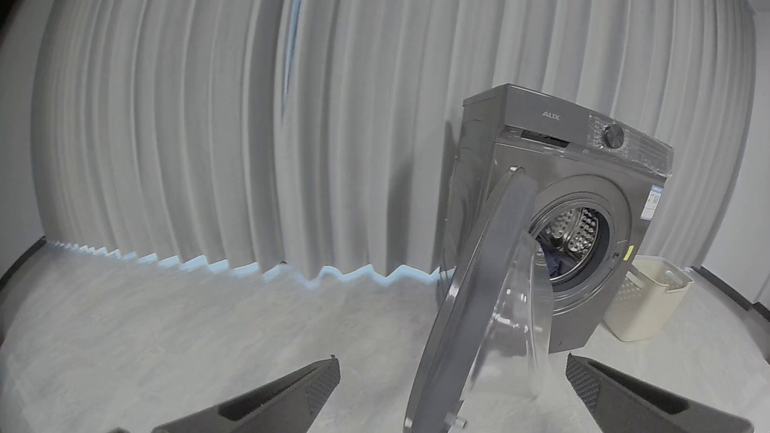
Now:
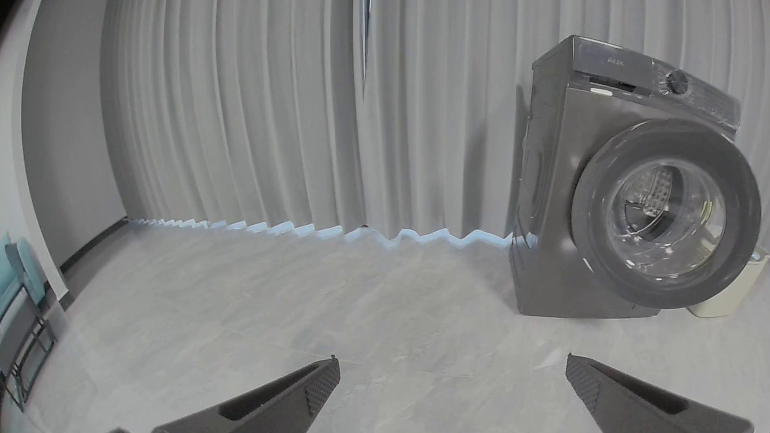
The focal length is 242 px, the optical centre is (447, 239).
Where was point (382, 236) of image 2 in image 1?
[301, 276]
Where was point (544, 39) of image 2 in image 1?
[478, 75]
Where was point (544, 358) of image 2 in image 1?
[472, 410]
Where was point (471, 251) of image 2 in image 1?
[396, 291]
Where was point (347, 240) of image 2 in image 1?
[265, 280]
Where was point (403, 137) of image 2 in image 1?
[323, 170]
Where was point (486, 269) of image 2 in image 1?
[413, 311]
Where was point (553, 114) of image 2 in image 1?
[479, 167]
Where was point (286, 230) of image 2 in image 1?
[199, 266]
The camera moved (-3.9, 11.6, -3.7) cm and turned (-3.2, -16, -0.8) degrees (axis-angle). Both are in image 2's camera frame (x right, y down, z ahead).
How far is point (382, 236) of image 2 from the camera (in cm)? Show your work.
In image 1: (301, 276)
Lens distortion: too large to triangulate
Depth by eye ~ 128.3 cm
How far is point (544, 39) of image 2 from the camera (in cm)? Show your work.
In image 1: (478, 75)
Lens distortion: too large to triangulate
Depth by eye ~ 77.1 cm
